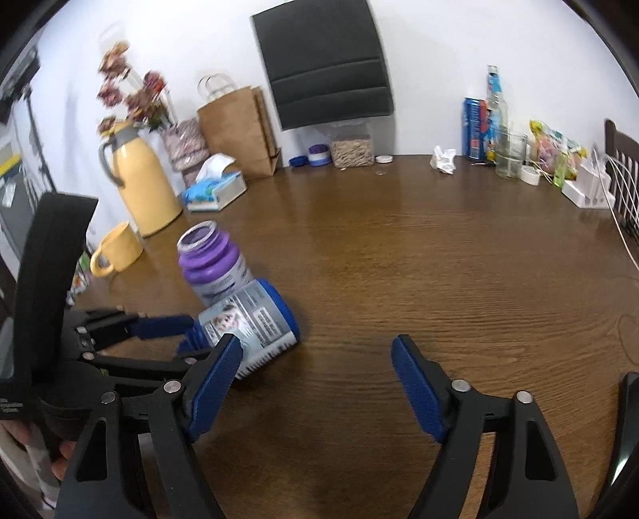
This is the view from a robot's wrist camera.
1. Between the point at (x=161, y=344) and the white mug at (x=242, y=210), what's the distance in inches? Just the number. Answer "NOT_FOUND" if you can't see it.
NOT_FOUND
2. what depth is the blue jar at (x=256, y=315) at
Report lengths in inches. Just the number. Answer "NOT_FOUND" if you can't see it.
7.0
3. Point to the yellow thermos, then give the depth in inches. Answer "NOT_FOUND" if you can't see it.
(x=140, y=184), 17.9 inches
4. What distance separates the point at (x=315, y=216) from the camera in inches? Just the number.
15.3
5. Where in the image can you see the yellow mug? Answer "NOT_FOUND" if you can't see it.
(x=118, y=250)
